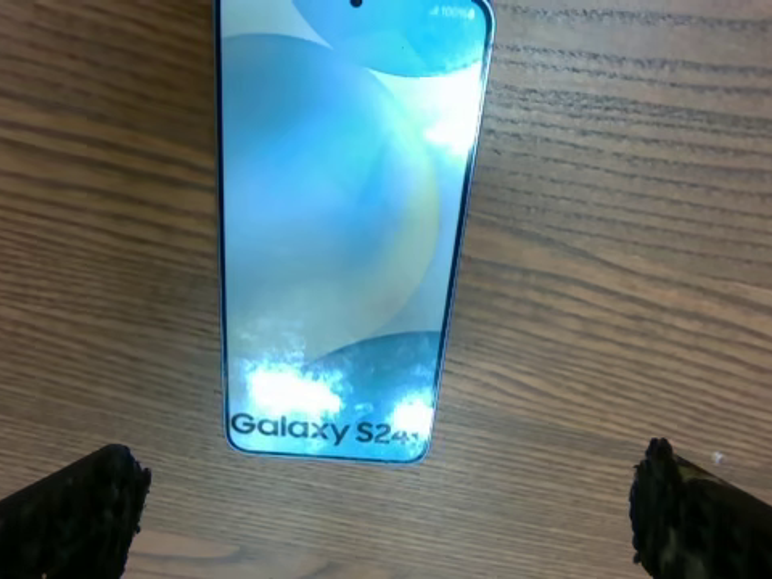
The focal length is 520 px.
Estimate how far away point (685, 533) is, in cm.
8.3
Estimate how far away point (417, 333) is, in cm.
17.5
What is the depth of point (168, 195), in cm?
16.5
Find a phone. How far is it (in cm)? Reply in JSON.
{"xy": [353, 74], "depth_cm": 14.3}
